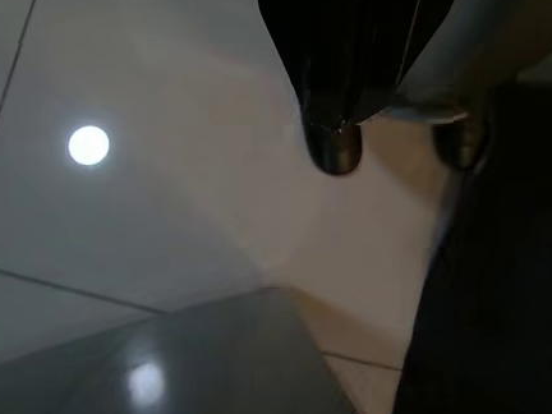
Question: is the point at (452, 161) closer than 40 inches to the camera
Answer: Yes

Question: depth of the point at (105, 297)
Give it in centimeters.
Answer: 62.7 centimeters

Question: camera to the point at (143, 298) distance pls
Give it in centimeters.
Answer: 62.9 centimeters

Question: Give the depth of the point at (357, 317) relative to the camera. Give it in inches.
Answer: 25.4 inches

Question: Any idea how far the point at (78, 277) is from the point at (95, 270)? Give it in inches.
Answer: 0.9 inches

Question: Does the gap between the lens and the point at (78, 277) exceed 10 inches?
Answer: Yes

